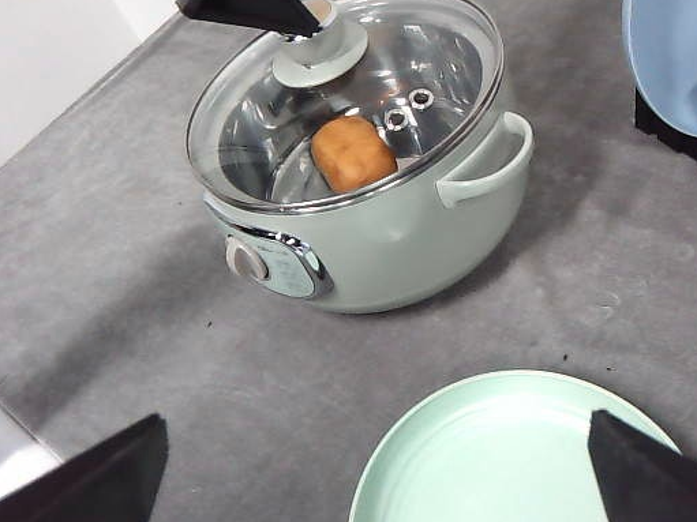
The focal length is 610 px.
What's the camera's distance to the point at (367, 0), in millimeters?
The depth of the point at (367, 0) is 511 mm.
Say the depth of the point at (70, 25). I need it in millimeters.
The camera is separated from the point at (70, 25) by 1483 mm.
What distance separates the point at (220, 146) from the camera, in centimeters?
The point at (220, 146) has a depth from the camera of 49.5 cm.
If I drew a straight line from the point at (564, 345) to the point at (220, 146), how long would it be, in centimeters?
Straight-line distance, the point at (564, 345) to the point at (220, 146): 30.0 cm.
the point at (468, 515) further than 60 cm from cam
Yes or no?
no
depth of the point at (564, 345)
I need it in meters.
The depth of the point at (564, 345) is 0.417 m.
